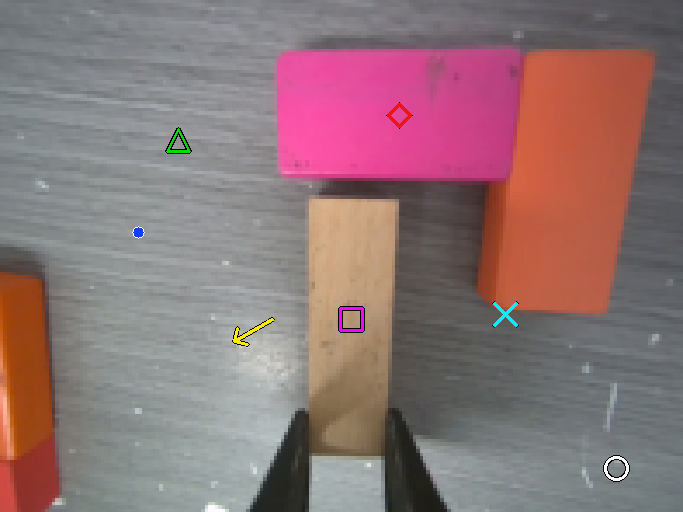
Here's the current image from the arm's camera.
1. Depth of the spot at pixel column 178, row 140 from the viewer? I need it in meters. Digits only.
0.093
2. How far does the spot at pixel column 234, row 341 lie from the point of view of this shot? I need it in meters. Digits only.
0.103
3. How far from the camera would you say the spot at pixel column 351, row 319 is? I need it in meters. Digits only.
0.077
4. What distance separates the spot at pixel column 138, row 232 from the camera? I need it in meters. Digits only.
0.100
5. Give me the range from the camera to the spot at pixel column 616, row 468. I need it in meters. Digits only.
0.095
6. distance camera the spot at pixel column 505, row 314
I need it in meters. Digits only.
0.090
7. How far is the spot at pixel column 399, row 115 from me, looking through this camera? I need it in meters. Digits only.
0.071
